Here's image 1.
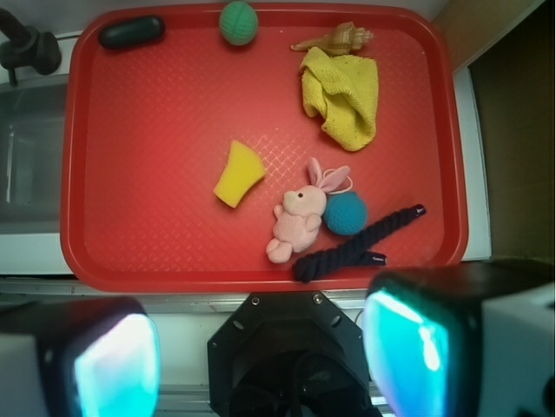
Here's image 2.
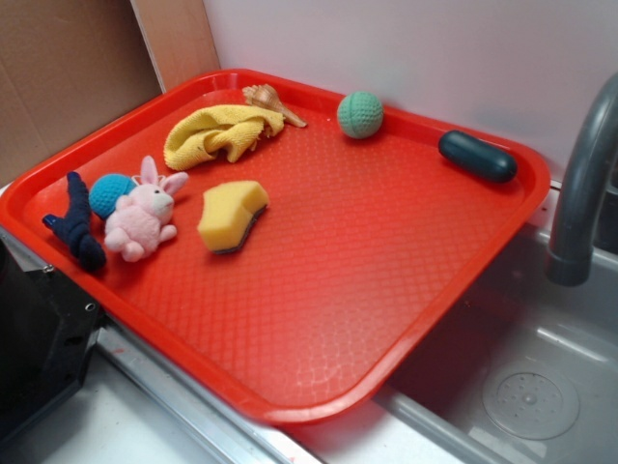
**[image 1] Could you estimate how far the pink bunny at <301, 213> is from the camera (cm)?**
Approx. 27.0cm.

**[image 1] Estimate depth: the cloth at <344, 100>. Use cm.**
Approx. 28.6cm.

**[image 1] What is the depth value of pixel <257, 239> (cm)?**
Approx. 29.1cm.

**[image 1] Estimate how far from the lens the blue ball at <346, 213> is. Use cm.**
Approx. 27.0cm.

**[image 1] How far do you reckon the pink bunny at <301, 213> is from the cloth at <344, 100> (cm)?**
Approx. 12.4cm.

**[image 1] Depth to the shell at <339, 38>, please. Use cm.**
Approx. 28.9cm.

